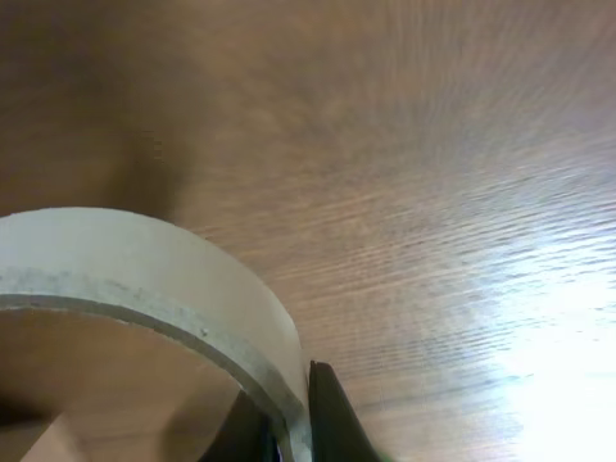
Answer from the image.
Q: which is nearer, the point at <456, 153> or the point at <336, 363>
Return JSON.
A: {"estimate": "point at <456, 153>"}
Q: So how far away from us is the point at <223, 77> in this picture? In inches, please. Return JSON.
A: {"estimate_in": 5.6}
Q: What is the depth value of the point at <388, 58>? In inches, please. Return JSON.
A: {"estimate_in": 5.4}
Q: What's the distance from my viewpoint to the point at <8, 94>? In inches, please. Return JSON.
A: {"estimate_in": 5.8}
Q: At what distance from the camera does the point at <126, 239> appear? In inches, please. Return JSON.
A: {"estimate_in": 2.8}
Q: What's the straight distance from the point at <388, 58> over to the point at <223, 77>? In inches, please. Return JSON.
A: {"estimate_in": 2.2}
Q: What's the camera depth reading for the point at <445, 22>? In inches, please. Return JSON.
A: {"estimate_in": 5.2}
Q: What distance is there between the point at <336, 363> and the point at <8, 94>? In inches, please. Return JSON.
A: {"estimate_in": 6.5}
